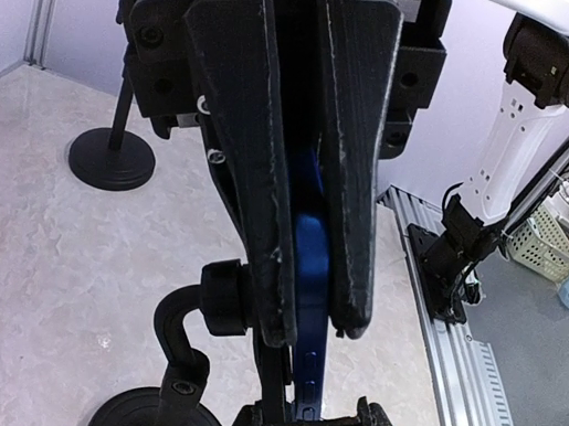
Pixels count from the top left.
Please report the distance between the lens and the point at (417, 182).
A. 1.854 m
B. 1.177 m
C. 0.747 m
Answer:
C.
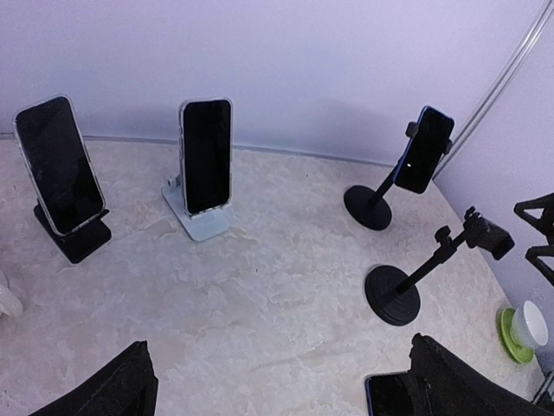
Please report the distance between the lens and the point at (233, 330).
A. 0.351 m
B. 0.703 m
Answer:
A.
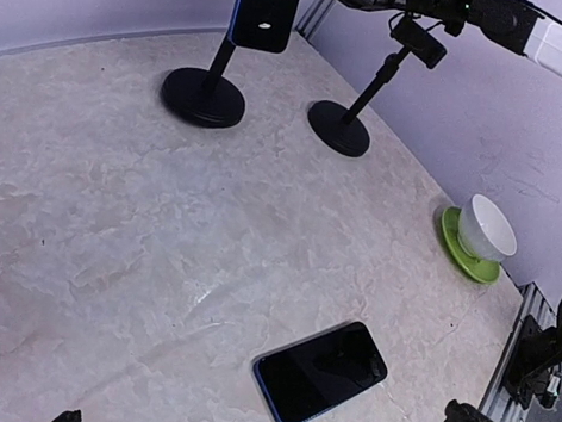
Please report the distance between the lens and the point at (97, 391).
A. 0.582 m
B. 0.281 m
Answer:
B.
